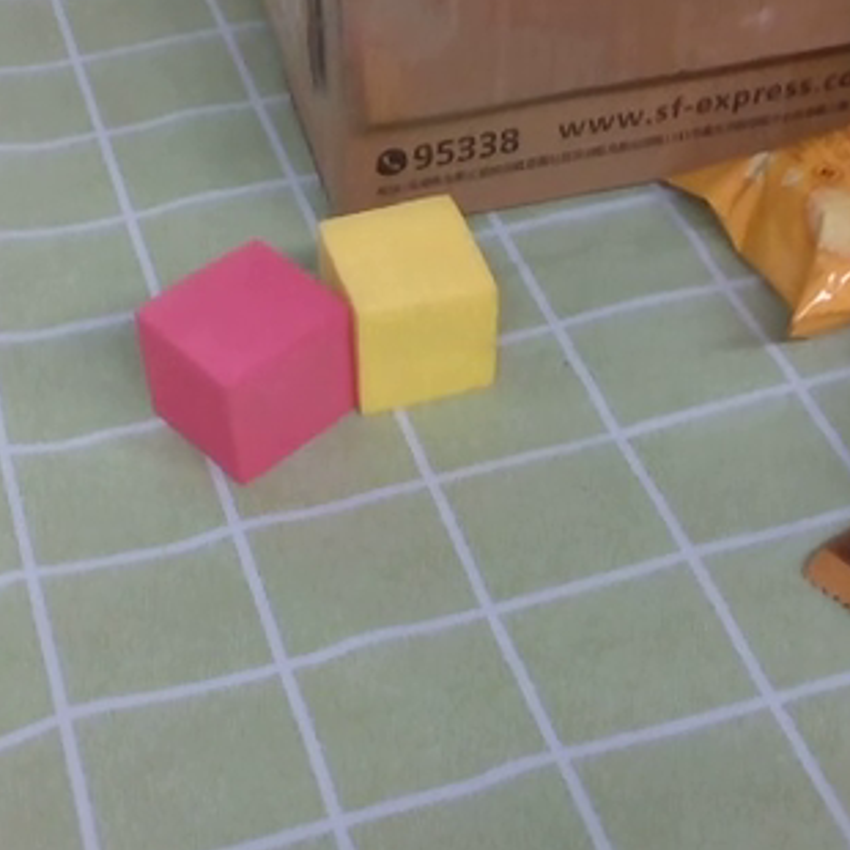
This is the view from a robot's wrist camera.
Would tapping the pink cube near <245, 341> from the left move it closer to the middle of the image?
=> Yes.
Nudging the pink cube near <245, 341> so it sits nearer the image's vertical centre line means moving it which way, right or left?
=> Right.
